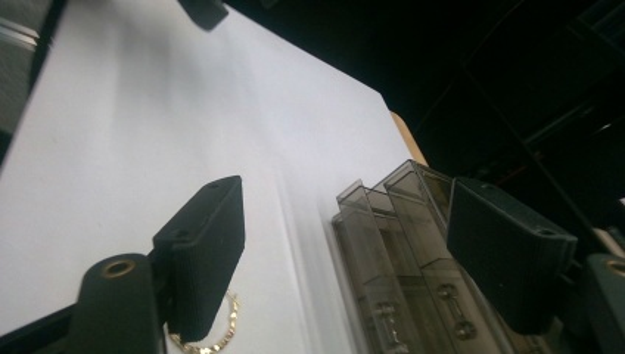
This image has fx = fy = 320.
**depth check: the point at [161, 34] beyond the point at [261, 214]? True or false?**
true

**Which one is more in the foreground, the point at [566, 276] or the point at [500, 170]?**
point at [566, 276]

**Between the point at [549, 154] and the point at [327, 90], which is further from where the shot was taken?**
point at [549, 154]

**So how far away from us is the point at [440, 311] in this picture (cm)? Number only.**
21.9

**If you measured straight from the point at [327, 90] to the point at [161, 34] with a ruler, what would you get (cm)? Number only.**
26.1

